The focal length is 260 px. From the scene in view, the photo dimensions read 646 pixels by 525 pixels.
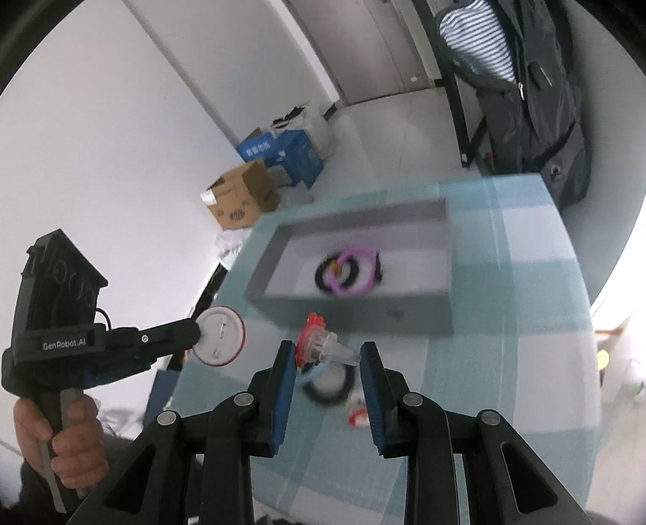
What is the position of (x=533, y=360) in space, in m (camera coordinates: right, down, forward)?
(0.152, 0.067, 0.133)

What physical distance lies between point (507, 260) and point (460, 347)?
9.4 centimetres

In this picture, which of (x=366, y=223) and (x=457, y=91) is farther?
(x=457, y=91)

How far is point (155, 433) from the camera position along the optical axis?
0.052m

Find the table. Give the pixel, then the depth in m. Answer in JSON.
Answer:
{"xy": [513, 327], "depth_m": 0.158}

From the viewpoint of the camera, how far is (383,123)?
1.553 metres

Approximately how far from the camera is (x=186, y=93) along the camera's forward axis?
36.90 inches

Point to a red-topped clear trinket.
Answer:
[322,341]

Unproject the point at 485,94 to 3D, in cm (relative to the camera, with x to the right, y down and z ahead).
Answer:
(23.3, -25.3, 27.1)

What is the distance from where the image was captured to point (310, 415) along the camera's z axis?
7.47 inches

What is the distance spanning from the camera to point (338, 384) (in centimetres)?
19.8

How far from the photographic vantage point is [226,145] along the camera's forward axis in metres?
1.176

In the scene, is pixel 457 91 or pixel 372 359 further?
pixel 457 91

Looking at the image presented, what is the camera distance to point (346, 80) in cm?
197.0

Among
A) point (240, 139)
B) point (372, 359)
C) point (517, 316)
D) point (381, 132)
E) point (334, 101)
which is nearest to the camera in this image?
point (372, 359)

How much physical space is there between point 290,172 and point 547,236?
121.7cm

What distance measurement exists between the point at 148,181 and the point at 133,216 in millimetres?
157

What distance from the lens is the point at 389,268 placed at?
252 mm

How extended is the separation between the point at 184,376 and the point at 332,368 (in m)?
0.213

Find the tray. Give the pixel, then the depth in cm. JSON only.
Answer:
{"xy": [348, 312], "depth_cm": 19.3}
